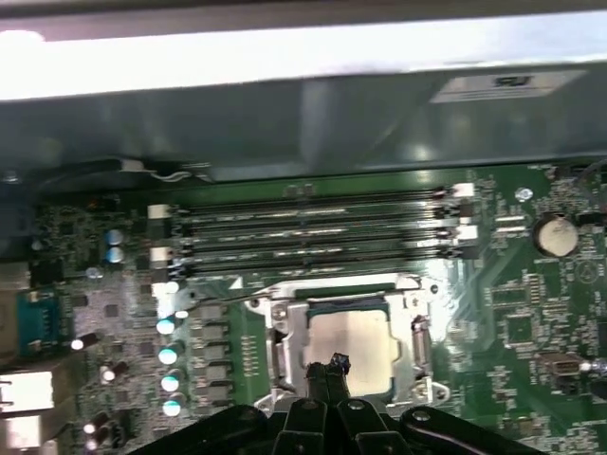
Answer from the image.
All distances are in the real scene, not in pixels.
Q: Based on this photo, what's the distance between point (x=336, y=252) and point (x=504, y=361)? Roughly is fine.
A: 109 millimetres.
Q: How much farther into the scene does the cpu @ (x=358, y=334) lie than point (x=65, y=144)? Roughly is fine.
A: 70 millimetres.
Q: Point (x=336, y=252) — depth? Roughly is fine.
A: 198 millimetres.
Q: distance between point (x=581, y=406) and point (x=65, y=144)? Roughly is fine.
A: 271 millimetres.
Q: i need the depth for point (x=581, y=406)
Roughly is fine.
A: 201 millimetres.
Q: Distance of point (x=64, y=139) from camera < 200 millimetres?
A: Yes.
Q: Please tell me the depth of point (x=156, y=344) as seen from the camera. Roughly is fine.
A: 197 millimetres.
